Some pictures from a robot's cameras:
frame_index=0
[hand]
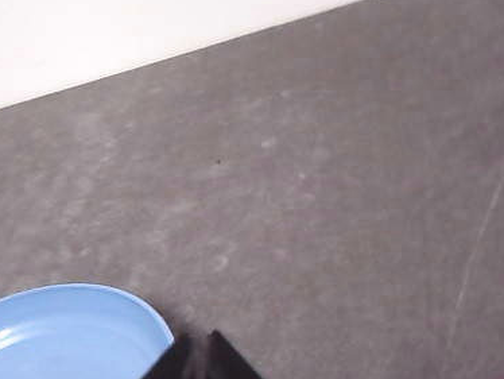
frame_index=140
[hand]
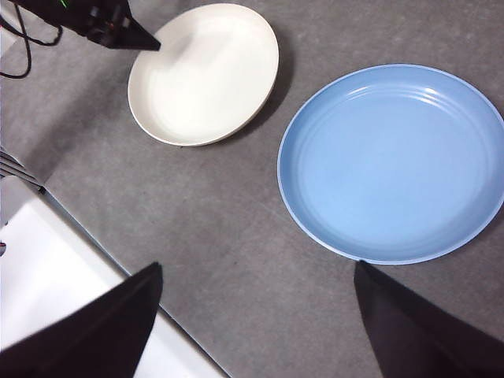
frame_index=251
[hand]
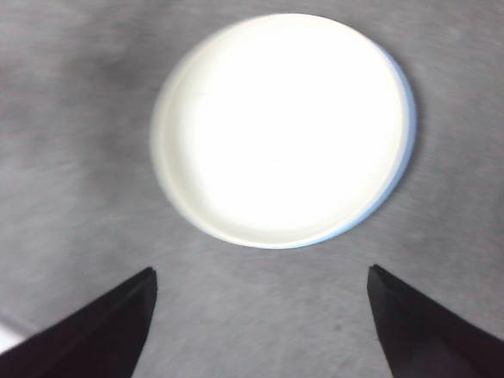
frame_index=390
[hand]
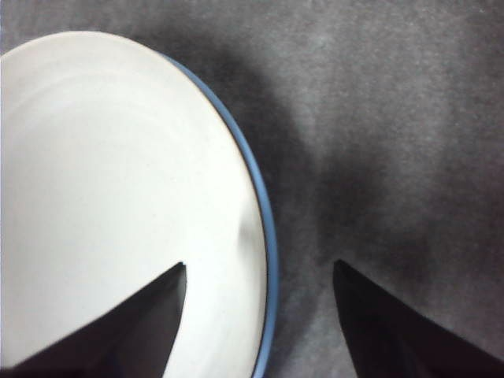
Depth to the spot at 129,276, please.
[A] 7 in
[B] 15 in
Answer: A
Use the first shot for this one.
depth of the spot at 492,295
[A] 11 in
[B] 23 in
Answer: A
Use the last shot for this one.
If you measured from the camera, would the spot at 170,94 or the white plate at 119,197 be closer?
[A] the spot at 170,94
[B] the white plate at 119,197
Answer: A
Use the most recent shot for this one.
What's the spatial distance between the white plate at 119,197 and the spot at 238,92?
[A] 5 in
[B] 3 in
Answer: B
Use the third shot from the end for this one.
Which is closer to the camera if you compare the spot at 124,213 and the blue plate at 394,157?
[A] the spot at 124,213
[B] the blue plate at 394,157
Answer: B
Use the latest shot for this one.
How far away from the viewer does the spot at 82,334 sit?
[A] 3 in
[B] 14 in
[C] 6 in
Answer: A
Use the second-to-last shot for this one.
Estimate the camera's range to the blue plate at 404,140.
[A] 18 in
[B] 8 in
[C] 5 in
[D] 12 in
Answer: D
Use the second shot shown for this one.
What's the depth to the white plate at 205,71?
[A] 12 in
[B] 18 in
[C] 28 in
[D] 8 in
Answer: B
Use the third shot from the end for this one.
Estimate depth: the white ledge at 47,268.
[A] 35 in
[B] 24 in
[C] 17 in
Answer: C
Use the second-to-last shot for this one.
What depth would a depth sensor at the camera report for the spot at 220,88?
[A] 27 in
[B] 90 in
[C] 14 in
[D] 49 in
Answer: C
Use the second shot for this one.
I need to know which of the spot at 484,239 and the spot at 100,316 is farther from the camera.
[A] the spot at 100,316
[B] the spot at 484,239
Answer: B
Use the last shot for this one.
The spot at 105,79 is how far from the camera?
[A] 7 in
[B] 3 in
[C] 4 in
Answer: A
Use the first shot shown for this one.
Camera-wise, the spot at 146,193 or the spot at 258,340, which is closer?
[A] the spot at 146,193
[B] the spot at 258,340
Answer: B
